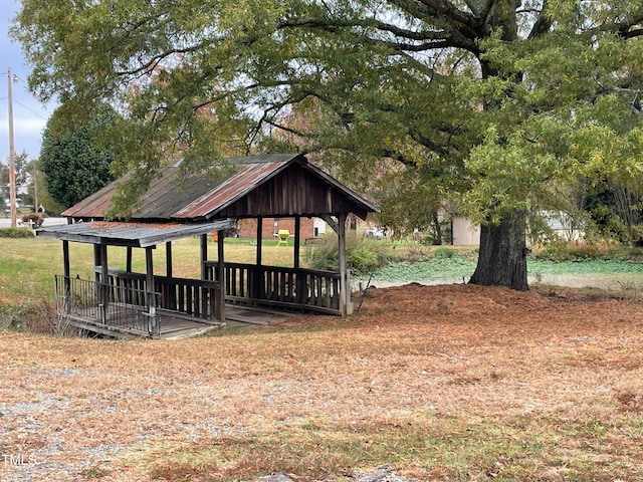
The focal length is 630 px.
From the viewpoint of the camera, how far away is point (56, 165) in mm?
27766

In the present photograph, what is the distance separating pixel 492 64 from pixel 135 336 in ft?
26.8

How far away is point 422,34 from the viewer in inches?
532

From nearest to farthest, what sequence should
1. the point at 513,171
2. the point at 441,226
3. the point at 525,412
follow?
the point at 525,412
the point at 513,171
the point at 441,226

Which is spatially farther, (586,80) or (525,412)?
(586,80)

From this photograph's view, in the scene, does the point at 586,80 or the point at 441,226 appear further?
the point at 441,226

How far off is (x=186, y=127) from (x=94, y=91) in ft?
5.54

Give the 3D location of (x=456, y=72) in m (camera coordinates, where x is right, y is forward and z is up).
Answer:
(3.49, 16.34, 4.34)

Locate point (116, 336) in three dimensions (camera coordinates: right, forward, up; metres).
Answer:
(-4.08, 12.59, -1.91)

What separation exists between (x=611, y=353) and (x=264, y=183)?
7.07 m

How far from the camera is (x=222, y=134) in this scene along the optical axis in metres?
15.6

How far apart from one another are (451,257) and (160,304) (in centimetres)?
1702

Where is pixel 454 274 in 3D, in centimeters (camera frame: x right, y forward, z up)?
(512, 2436, -129)

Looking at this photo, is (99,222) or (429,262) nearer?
(99,222)

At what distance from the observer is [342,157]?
15664 mm

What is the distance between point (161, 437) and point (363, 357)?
4.03m

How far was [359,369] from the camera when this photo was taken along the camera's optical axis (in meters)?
7.72

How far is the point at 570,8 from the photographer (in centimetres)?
941

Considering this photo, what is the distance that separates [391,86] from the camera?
44.1ft

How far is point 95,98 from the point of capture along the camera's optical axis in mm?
11406

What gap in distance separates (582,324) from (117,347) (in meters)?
8.12

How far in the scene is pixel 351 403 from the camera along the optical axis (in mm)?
5961

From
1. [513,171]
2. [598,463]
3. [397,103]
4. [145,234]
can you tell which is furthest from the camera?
[397,103]
